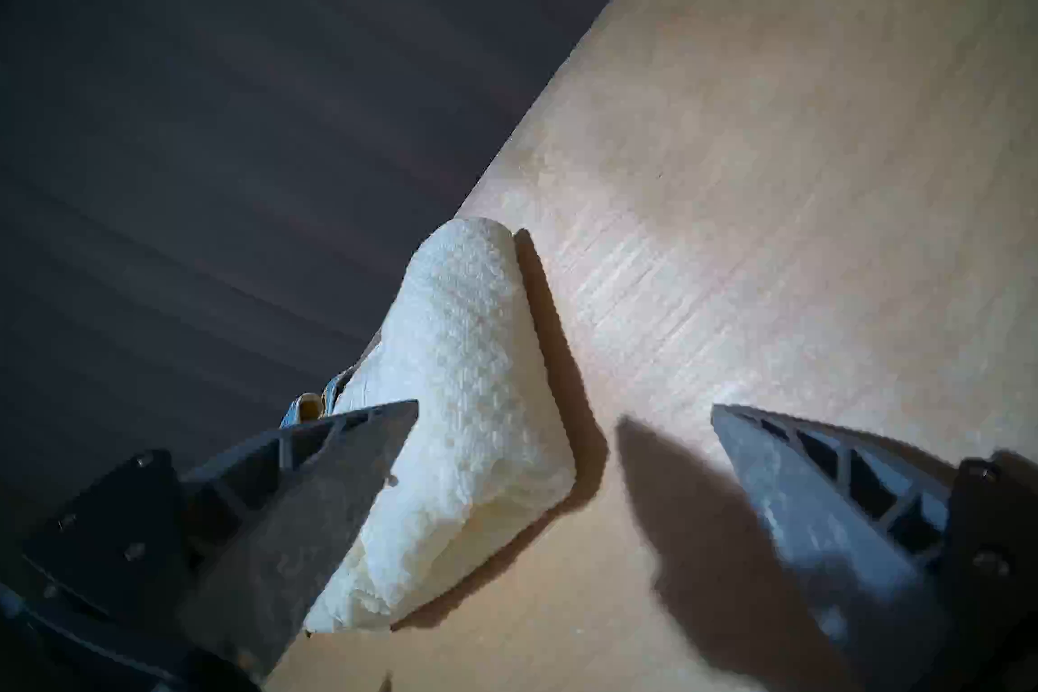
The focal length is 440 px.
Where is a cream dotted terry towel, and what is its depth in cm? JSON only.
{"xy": [483, 465], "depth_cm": 13.4}
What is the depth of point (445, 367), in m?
0.169
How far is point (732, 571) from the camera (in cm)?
10.3
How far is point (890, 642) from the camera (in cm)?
4.7
